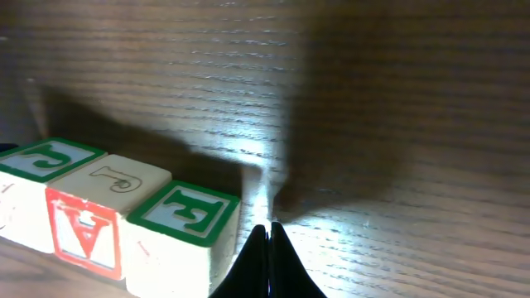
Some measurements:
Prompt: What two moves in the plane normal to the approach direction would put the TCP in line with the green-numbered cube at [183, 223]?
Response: 2.5 centimetres left, then 1.3 centimetres up.

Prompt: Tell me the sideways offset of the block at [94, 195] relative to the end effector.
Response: 5.5 centimetres left.

